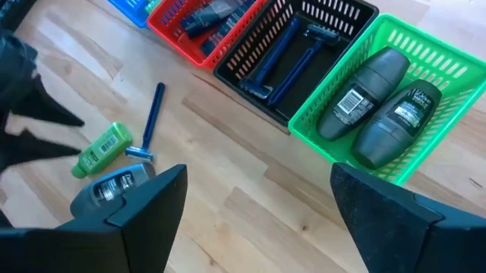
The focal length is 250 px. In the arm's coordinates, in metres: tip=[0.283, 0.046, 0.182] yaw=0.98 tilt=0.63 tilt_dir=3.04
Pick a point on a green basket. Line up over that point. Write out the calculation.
Green basket: pixel (448, 61)
Where the gripper would land: (304, 180)
Gap right in the picture ≈ 0.141 m
Gap up in the picture ≈ 0.111 m
Picture right, in the arm's axes = (cos(yaw), sin(yaw)) = (cos(0.98), sin(0.98)) = (0.557, 0.830)
Picture up, in the arm's axes = (-sin(yaw), cos(yaw)) = (-0.830, 0.557)
Move = gap right × picture right + gap up × picture up = 0.141 × (0.557, 0.830) + 0.111 × (-0.830, 0.557) = (-0.014, 0.179) m
New position = tip + move = (0.283, 0.046) + (-0.014, 0.179) = (0.269, 0.225) m
Length of the move = √((-0.014)² + 0.179²) = 0.180 m
Lined up already (within 0.02 m)? 0.180 ≥ 0.02, so no
